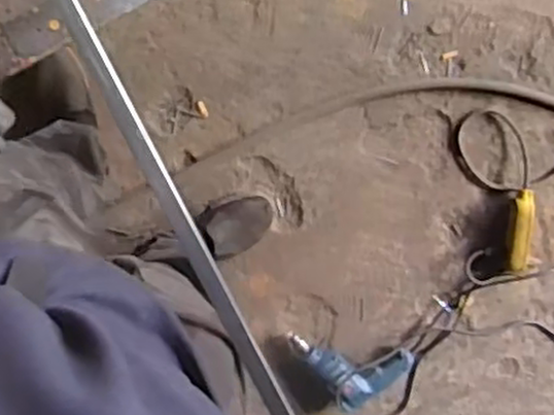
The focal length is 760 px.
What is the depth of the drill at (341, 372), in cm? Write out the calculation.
Endpoints: (290, 350), (416, 363)
Actual size ~ 25.7 cm
Size in pixels = sqrt((416 - 290)**2 + (363 - 350)**2) = 127 px
Distance = focal length * actual size / size in pixels = 760 * 25.7 / 127 = 153.8 cm
